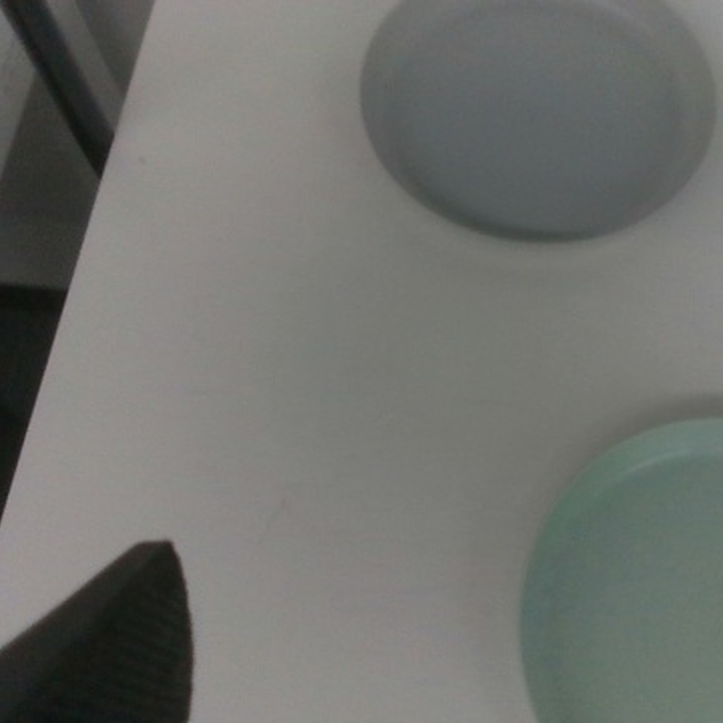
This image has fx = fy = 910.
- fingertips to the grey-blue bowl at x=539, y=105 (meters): 0.43
